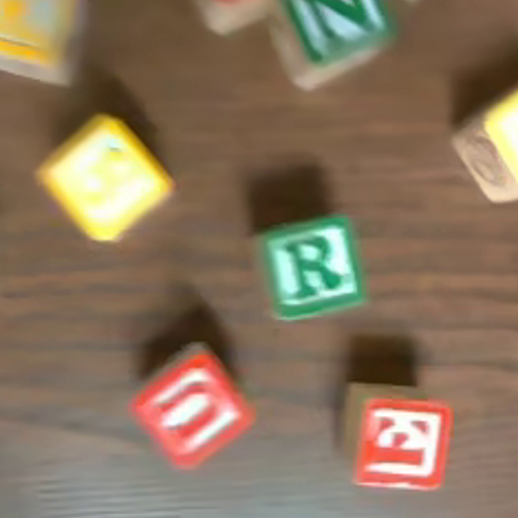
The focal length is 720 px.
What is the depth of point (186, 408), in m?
0.241
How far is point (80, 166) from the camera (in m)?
0.232
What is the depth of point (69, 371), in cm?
27.1
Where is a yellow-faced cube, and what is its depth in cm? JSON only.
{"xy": [104, 177], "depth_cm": 23.3}
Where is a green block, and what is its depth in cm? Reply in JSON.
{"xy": [309, 254], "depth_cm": 23.6}
